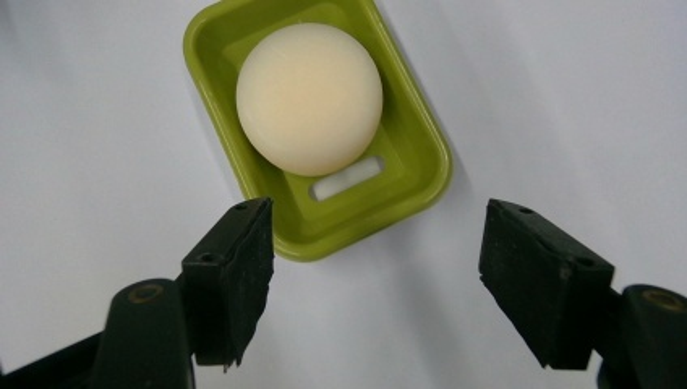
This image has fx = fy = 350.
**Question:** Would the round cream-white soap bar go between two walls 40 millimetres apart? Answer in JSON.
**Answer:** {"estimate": false}

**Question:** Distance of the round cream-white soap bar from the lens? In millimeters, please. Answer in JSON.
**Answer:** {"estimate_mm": 149}

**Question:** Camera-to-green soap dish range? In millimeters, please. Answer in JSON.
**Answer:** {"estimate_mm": 176}

